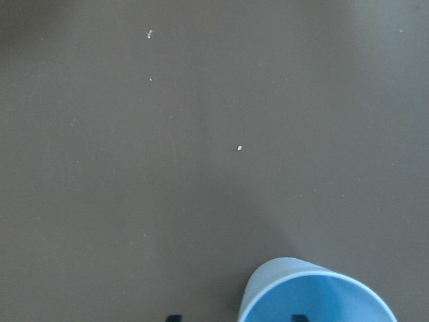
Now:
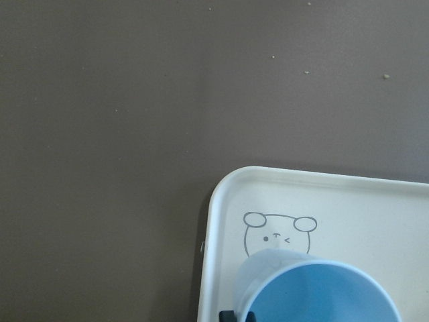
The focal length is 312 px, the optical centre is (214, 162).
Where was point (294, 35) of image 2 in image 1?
out of view
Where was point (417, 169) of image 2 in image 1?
out of view
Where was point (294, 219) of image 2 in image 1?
out of view
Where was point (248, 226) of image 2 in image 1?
out of view
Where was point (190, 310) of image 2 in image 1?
out of view
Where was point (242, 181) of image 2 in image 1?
out of view
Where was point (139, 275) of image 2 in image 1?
out of view
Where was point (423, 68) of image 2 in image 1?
out of view
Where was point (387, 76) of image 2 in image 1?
out of view
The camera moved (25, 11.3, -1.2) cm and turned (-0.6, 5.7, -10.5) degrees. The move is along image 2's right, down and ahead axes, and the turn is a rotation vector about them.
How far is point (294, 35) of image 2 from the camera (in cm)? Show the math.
Same point in image 1: out of view, so can't triangulate
Depth ≈ 26.7 cm
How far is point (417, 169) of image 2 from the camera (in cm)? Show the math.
Same point in image 1: out of view, so can't triangulate
Depth ≈ 26.5 cm
